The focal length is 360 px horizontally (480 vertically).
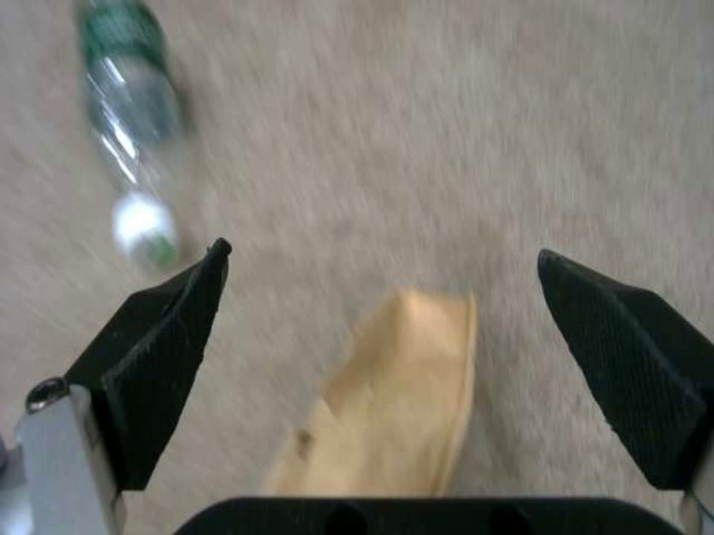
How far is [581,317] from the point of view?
0.099 m

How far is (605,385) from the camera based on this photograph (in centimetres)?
9.1

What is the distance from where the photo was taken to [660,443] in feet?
0.247

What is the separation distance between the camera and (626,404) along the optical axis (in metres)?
0.084

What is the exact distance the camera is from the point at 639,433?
0.081 meters

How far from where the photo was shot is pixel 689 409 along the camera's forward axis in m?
0.069

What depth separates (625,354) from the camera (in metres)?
0.084

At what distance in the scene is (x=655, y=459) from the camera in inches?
3.02

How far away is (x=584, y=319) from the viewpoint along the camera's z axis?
0.098 metres
